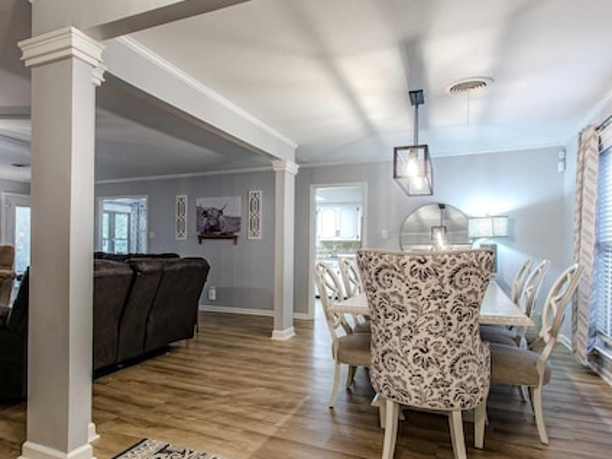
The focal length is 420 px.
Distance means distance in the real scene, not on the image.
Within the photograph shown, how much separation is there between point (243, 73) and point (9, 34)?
60.1 inches

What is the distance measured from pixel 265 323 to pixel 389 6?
4.59 meters

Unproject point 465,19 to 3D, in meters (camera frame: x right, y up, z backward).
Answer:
(0.88, 1.17, -2.50)

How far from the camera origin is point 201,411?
2.67 metres

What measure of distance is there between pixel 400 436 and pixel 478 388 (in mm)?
696

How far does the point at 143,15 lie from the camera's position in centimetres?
187

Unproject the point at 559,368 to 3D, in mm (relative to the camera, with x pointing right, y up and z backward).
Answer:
(2337, -1309, -4076)

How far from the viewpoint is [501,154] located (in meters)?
5.80

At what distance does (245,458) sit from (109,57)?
240cm

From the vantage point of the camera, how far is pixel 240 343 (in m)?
4.66

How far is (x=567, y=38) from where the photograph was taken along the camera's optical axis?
2.82 m

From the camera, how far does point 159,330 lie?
4.01 m

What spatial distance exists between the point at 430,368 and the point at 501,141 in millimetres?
4218

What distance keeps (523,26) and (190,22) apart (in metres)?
1.94

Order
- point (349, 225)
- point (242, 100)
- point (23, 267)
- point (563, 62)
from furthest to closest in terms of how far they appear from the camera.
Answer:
point (349, 225)
point (23, 267)
point (242, 100)
point (563, 62)

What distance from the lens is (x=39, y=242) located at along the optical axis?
1972 millimetres

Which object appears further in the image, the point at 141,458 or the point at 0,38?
the point at 0,38

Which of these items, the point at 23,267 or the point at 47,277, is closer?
the point at 47,277

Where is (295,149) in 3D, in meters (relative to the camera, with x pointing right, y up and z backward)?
(-0.16, 1.04, -5.58)

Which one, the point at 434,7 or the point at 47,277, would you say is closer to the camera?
the point at 47,277

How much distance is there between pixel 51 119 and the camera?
6.47 feet

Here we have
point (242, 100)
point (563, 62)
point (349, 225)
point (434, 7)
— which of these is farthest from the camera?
point (349, 225)

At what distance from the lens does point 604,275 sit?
4.08 meters
